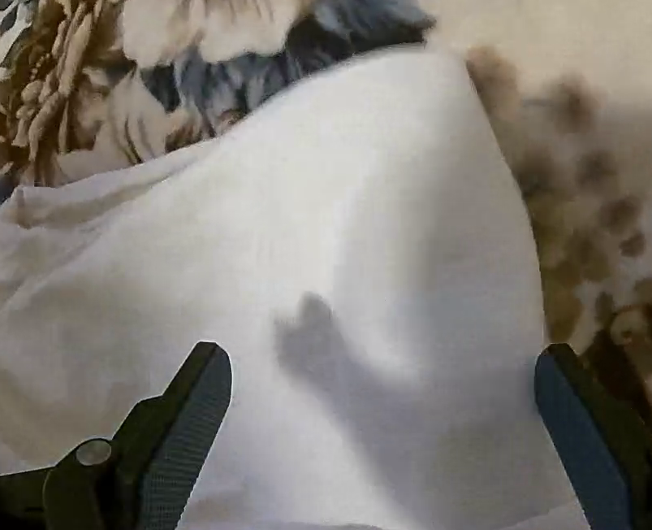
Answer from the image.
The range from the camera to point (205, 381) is 10.4 cm.
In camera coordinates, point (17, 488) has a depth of 7.2 cm.
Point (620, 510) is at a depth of 6.3 cm.
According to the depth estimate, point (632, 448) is 7.0 cm from the camera.
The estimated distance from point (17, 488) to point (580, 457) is 10.4 cm.
